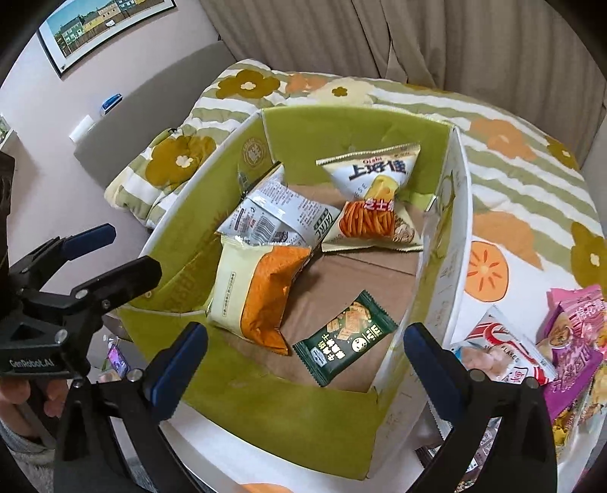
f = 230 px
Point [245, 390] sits 0.167 m from the camera.
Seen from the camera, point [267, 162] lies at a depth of 0.301 m.
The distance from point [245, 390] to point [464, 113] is 1.036 m.
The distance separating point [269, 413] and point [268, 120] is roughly 0.321 m.
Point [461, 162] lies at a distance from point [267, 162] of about 0.243 m.
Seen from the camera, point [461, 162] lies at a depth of 0.160 m.
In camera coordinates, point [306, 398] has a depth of 0.173 m.
